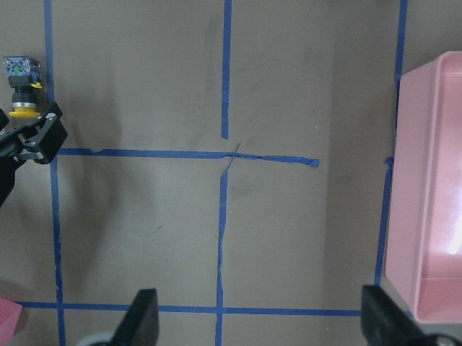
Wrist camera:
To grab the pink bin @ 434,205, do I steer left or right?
Right
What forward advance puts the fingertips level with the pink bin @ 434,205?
32.6 cm
